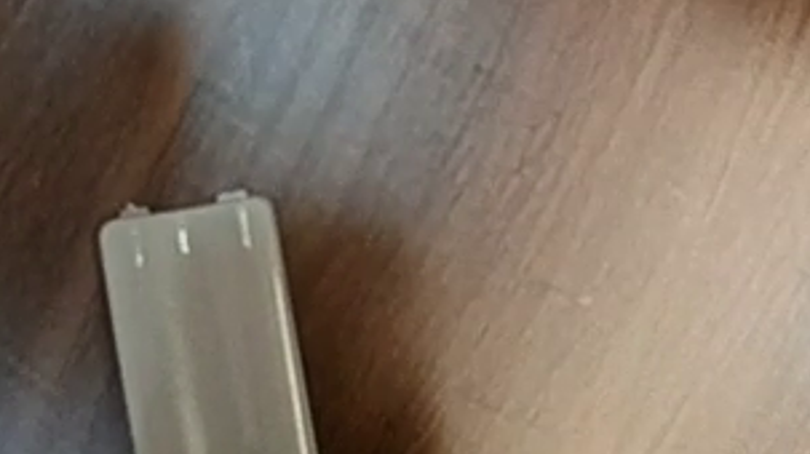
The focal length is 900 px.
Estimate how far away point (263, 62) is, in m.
0.122
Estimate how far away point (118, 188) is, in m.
0.121
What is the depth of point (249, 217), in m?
0.119
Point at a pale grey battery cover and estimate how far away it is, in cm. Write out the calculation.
Location: (201, 311)
Edges: (135, 438), (308, 407)
Span in the image = √((308 − 135)² + (438 − 407)²) = 176 px
True span ≈ 2.4 cm
Distance from the camera = focal length × true span ÷ span in the image = 900 × 2.4 ÷ 176 = 12.3 cm
